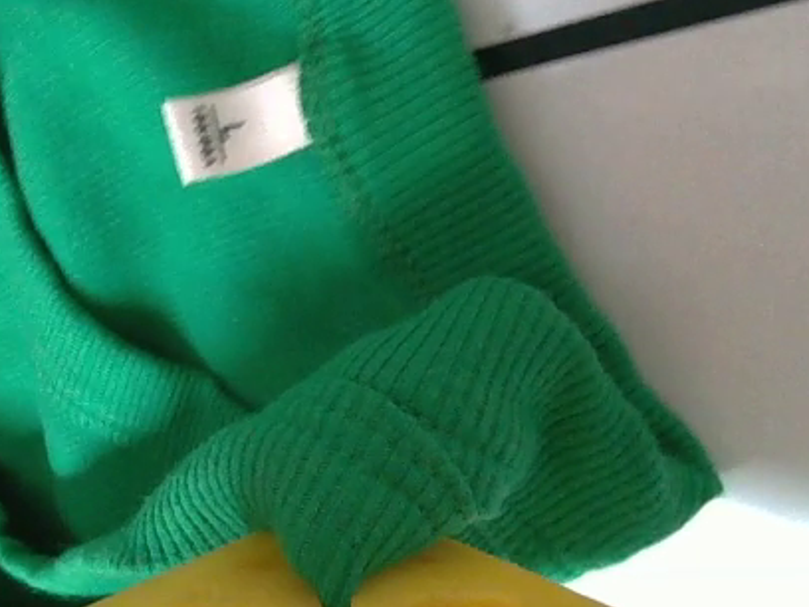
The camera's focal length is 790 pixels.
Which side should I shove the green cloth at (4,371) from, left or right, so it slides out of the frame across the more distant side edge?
Left.
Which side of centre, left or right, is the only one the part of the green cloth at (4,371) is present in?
Left.
